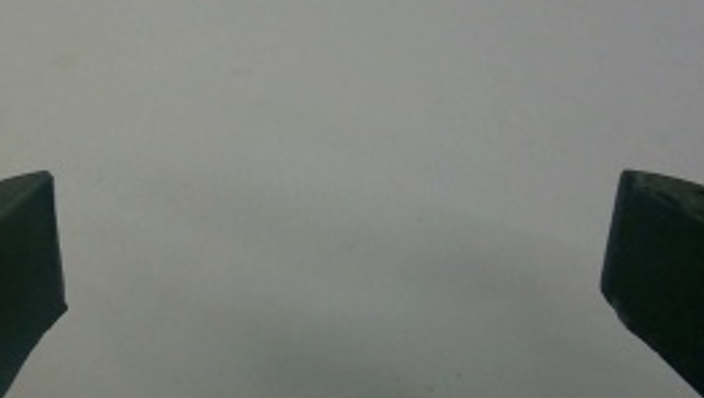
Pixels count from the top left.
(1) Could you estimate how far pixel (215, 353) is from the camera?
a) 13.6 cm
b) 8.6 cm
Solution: a) 13.6 cm
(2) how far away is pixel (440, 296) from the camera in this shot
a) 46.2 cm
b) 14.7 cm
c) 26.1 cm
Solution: b) 14.7 cm
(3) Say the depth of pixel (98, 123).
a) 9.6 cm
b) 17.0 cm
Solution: b) 17.0 cm
